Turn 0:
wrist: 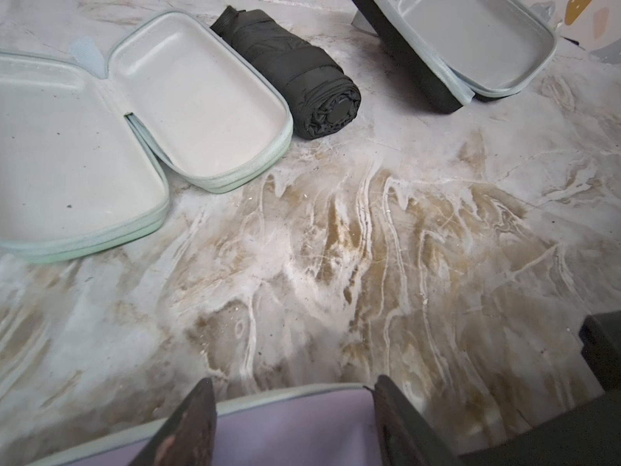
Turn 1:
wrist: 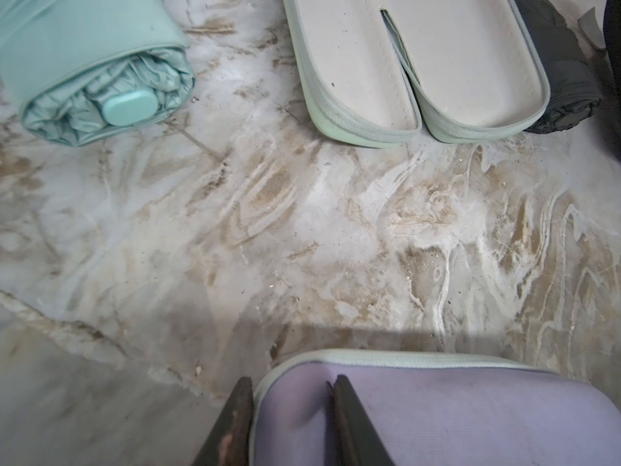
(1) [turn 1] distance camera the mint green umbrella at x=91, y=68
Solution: About 9.1 cm
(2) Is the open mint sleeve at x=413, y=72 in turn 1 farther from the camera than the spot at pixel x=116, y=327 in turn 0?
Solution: Yes
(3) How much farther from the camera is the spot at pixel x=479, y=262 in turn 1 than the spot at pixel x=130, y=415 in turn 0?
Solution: 6.4 cm
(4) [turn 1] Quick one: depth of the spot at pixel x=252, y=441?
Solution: About 7.6 cm
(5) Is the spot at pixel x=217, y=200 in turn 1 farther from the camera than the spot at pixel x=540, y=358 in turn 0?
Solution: No
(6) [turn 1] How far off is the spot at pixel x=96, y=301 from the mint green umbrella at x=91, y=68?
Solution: About 8.1 cm
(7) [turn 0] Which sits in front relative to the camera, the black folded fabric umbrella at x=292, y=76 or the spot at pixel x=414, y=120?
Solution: The black folded fabric umbrella at x=292, y=76
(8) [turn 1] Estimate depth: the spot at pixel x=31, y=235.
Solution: About 9.7 cm
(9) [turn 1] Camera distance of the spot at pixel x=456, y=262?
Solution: About 16.7 cm
